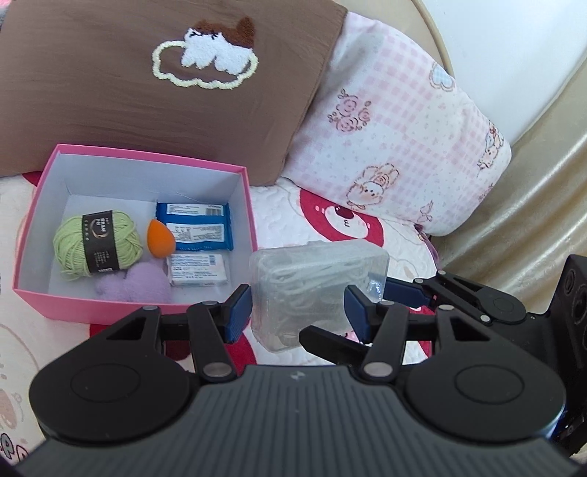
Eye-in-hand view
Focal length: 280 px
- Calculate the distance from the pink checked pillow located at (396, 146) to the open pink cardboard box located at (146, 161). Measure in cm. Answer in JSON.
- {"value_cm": 46.2}
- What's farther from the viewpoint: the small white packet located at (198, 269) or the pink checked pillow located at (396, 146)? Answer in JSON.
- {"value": "pink checked pillow"}
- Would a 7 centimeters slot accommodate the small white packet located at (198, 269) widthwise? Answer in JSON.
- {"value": true}
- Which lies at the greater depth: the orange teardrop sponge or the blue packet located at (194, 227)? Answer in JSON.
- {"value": "blue packet"}
